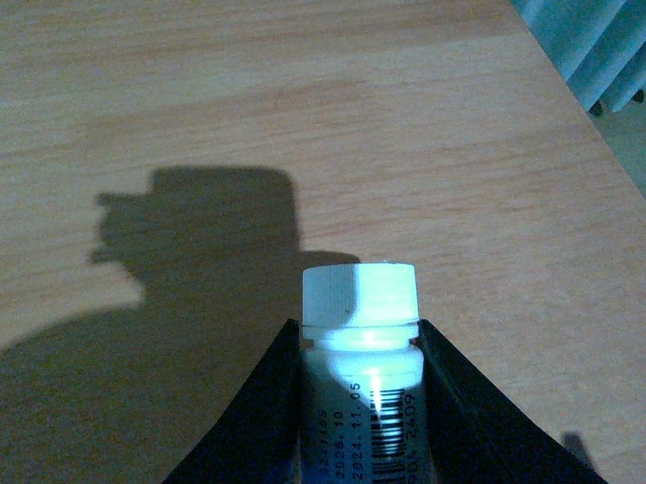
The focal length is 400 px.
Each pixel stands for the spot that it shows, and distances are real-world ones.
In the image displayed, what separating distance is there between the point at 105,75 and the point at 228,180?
0.073m

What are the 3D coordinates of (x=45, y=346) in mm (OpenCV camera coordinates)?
(-82, 29, 117)

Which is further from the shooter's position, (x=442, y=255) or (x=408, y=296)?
(x=442, y=255)

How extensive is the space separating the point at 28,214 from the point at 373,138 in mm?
123

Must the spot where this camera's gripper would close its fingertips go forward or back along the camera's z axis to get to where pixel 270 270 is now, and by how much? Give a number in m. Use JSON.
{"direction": "forward", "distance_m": 0.029}

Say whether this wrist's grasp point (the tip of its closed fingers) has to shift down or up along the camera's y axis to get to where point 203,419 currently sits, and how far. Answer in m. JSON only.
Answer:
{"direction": "down", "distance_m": 0.026}

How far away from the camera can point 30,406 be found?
0.364ft

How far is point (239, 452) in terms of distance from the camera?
0.201 feet

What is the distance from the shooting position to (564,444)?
0.358 feet

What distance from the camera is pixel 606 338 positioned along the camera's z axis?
12.2 cm

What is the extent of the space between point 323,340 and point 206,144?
0.096 metres

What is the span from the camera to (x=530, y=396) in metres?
0.114

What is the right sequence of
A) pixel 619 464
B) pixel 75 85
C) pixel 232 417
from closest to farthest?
1. pixel 232 417
2. pixel 619 464
3. pixel 75 85

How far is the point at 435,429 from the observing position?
0.085 metres

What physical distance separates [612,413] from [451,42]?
6.09 inches

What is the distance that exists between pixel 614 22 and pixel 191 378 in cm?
82.4

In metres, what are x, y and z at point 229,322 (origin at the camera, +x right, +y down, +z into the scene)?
(-0.028, 0.023, 0.122)

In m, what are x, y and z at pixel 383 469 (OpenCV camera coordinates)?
(0.011, 0.042, 0.075)

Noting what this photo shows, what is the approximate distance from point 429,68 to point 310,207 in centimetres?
8.6

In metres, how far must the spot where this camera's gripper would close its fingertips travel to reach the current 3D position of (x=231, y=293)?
0.045

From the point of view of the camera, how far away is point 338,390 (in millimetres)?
78

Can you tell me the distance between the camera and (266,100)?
0.518 ft

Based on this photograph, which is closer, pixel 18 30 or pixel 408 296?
pixel 408 296

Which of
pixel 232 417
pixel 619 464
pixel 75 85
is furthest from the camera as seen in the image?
pixel 75 85

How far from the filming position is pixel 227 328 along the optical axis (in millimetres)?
122

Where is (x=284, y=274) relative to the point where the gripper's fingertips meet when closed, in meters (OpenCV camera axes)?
(-0.020, -0.014, 0.028)
